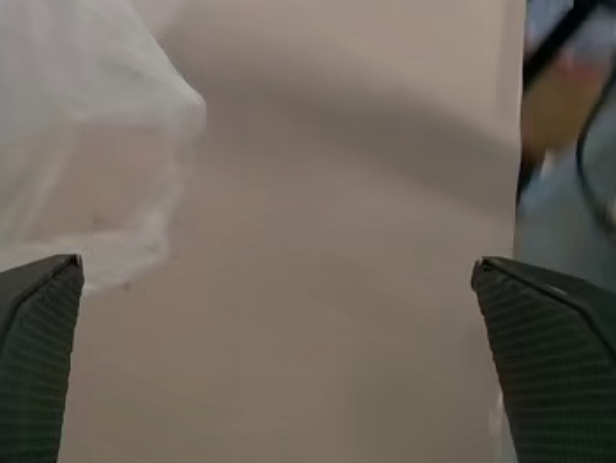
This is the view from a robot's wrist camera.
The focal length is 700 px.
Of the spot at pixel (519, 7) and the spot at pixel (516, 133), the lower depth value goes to the spot at pixel (516, 133).
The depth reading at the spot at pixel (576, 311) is 0.08 m.
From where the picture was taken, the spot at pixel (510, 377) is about 0.10 m away.
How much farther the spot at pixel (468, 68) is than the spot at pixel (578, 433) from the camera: 0.41 m.
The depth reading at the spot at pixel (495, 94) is 0.48 m.
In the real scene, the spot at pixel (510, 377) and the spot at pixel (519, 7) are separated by 0.55 m, point to point.
